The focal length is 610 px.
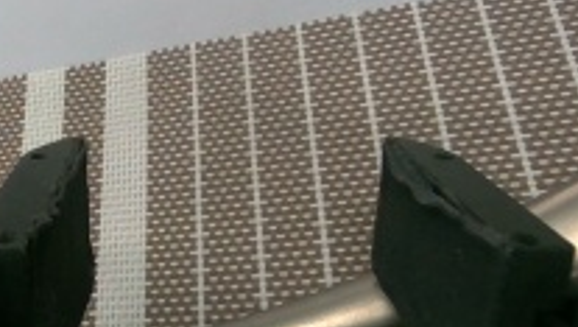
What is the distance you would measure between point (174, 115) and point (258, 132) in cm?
2.1

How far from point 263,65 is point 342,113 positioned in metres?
0.022

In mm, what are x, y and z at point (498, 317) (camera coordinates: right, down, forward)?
(23, 17, 72)

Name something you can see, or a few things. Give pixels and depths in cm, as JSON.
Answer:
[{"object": "striped mat", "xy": [261, 127], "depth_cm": 13.4}, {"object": "metal utensil", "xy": [372, 311], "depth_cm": 10.5}]

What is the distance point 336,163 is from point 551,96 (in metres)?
0.042

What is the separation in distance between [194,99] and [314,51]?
0.096ft

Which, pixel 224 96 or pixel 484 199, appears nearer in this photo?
pixel 484 199

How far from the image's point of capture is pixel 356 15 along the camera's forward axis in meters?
0.141

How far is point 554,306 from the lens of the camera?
7.3 cm

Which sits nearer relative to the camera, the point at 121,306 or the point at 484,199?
the point at 484,199

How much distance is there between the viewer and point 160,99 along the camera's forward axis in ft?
0.464

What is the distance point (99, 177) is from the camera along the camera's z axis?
13.6cm

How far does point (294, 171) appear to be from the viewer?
0.129m

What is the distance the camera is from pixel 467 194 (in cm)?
8.2

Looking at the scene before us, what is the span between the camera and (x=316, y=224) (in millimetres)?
123

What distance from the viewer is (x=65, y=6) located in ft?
0.522

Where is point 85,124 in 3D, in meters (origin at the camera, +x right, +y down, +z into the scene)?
(-0.050, -0.010, 0.143)

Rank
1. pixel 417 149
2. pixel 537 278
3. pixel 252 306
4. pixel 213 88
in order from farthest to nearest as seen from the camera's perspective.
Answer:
1. pixel 213 88
2. pixel 252 306
3. pixel 417 149
4. pixel 537 278
